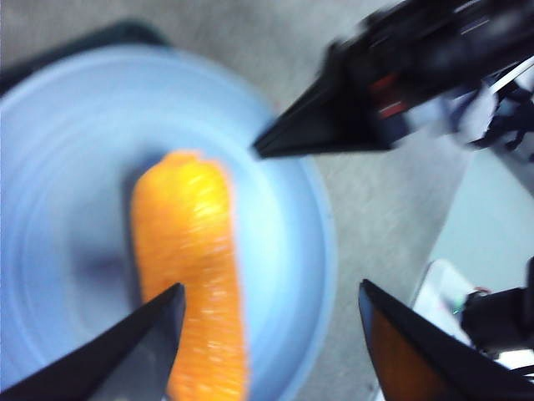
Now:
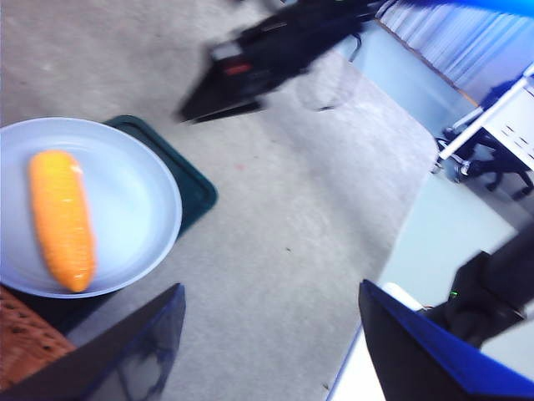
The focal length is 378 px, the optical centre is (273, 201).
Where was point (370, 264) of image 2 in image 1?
[420, 236]
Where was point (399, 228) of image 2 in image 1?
[453, 194]
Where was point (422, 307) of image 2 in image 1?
[474, 291]
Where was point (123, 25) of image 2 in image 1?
out of view
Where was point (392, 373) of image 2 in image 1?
on the gripper
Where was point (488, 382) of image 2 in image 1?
on the gripper
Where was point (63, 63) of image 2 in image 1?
out of view
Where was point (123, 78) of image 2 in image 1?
out of view
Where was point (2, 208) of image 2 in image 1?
out of view
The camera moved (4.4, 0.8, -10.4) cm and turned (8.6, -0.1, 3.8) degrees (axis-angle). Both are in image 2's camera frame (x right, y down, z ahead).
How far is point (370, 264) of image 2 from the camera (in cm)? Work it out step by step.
In image 1: (420, 236)
Lens distortion: small
Corrected for the turn = (420, 236) rotated by (-8.6, 0.1, -3.8) degrees = (428, 284)
Disparity in x = 428 - 370 = 58 px
Pixels from centre = 428 - 273 = 155 px
Depth = (focal length * move right - pixels from centre * move ahead) / disparity = (378 * 4.4 - 155 * (-10.4)) / 58 = (1663.2 - (-1612)) / 58 = 3275.2 / 58 = 56.5 cm
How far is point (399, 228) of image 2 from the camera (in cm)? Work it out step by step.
In image 1: (453, 194)
Lens distortion: small
Corrected for the turn = (453, 194) rotated by (-8.6, 0.1, -3.8) degrees = (456, 239)
Disparity in x = 456 - 399 = 57 px
Pixels from centre = 456 - 273 = 183 px
Depth = (focal length * move right - pixels from centre * move ahead) / disparity = (378 * 4.4 - 183 * (-10.4)) / 57 = (1663.2 - (-1903.2)) / 57 = 3566.4 / 57 = 62.6 cm
